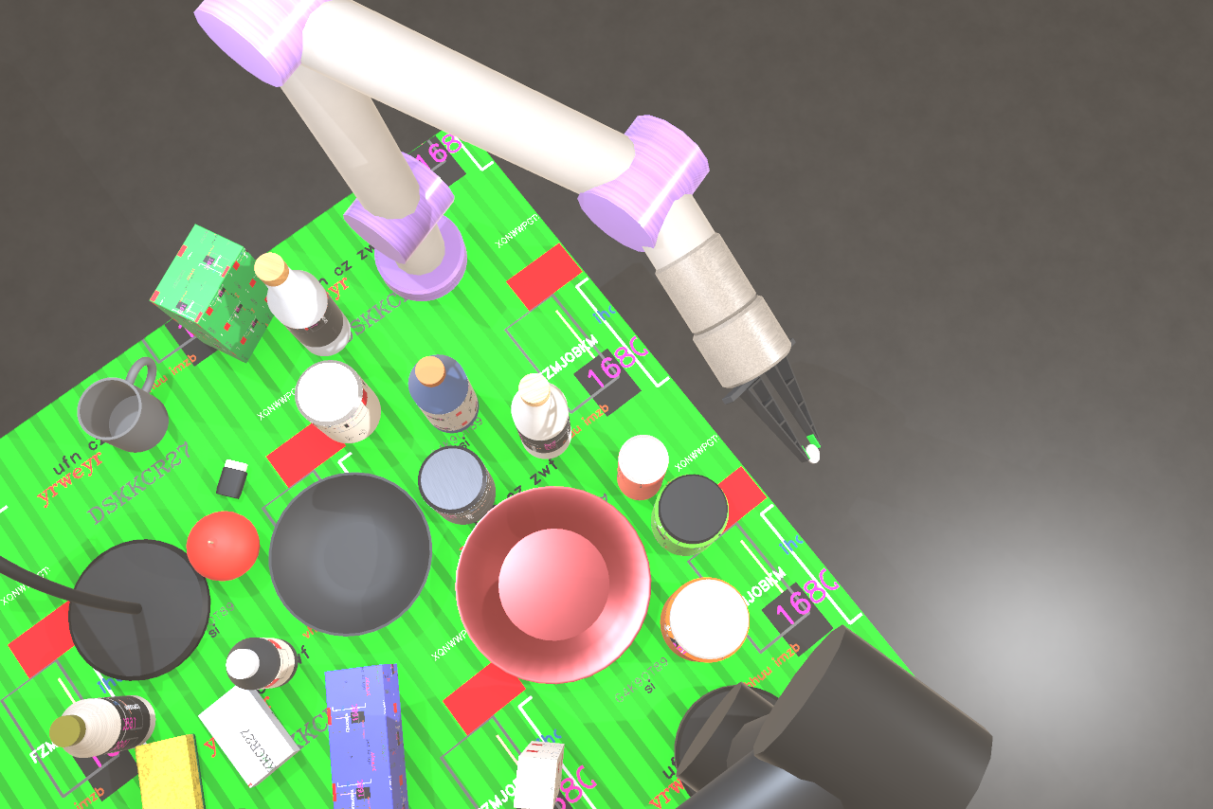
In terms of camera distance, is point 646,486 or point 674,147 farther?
point 646,486

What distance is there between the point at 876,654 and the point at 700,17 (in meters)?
1.635

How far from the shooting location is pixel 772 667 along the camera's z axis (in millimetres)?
1249

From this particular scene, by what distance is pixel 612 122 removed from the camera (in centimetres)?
206.6

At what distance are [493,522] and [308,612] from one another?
22.6 cm

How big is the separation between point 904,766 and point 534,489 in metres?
0.640

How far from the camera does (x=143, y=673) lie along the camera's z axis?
1.229 metres

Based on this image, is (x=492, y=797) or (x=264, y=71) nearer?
(x=264, y=71)

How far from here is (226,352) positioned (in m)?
1.312

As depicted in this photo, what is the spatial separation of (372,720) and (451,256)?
1.753 feet

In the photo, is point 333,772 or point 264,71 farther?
point 333,772

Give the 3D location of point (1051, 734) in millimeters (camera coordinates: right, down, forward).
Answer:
(732, 544, 1827)

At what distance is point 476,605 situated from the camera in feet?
4.100

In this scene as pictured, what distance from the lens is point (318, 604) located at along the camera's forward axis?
124.7cm

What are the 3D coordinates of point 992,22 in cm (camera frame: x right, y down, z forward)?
(73.5, -72.8, 211.4)

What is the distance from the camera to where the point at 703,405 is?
194.8 cm

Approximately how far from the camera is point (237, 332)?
1.263m
